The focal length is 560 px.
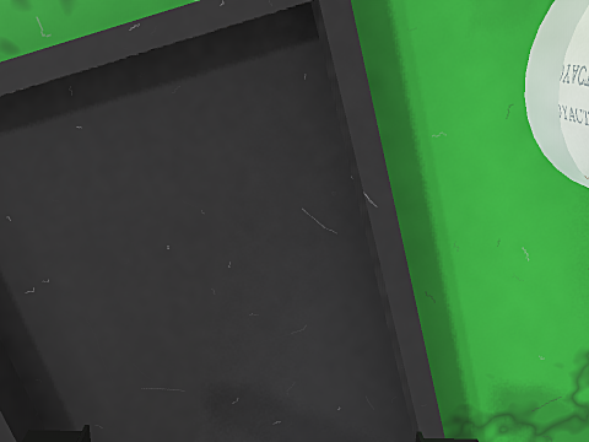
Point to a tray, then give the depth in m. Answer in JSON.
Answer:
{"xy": [162, 232], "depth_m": 0.135}

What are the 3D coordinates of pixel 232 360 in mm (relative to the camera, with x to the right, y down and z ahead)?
(-17, 37, 148)

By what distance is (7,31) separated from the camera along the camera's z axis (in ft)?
0.395

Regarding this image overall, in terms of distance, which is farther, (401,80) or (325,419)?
(325,419)

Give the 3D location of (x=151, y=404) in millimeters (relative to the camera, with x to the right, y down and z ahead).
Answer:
(-39, 50, 151)

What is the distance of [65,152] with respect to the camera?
0.416 feet

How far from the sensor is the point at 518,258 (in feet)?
0.490

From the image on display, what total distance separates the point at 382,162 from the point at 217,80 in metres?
0.041

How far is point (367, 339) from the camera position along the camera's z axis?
15.0cm

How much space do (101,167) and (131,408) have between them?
68 millimetres

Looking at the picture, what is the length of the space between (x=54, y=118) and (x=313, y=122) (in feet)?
0.195

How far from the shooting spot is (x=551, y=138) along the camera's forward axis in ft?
0.427

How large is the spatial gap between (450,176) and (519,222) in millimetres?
23

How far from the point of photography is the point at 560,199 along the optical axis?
0.476 ft

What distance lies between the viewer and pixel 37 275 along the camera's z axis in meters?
0.136

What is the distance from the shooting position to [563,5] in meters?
0.125

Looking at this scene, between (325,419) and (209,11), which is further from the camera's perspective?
(325,419)
